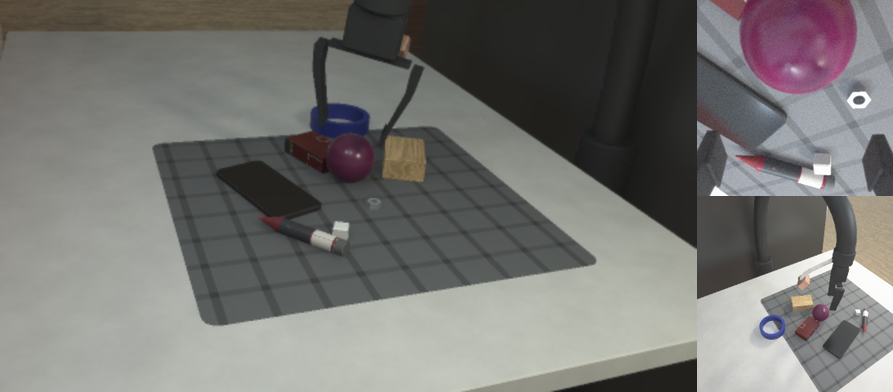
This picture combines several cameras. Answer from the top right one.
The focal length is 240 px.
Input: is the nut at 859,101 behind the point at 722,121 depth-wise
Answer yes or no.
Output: no
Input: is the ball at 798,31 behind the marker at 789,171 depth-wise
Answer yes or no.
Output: no
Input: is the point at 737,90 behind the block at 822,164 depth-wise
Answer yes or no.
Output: no
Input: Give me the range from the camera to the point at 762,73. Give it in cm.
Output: 12.5
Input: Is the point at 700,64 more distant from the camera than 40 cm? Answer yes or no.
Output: no
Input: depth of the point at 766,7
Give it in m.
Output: 0.112
